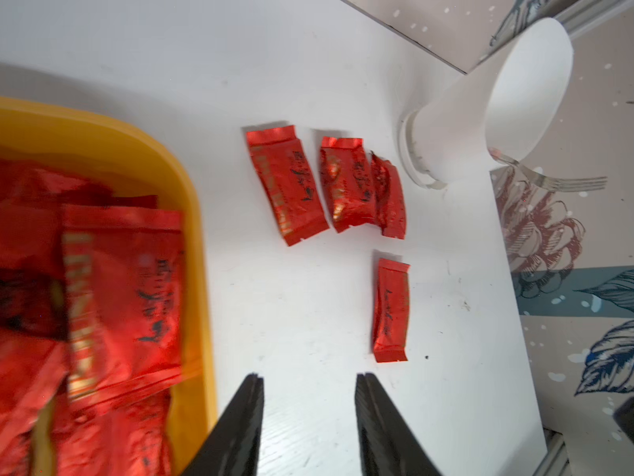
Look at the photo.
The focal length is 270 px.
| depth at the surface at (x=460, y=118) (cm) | 31 |
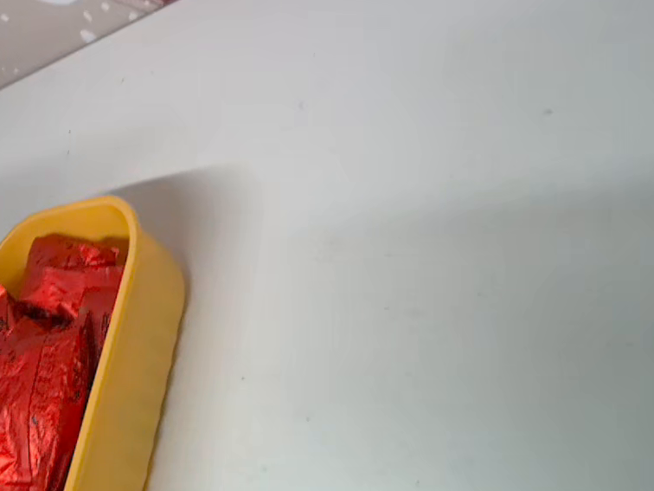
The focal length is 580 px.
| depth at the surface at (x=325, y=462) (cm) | 28 |
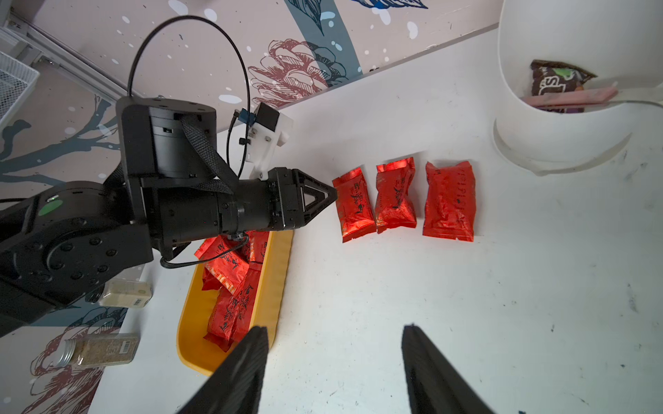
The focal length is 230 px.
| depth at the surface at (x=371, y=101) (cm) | 44 |
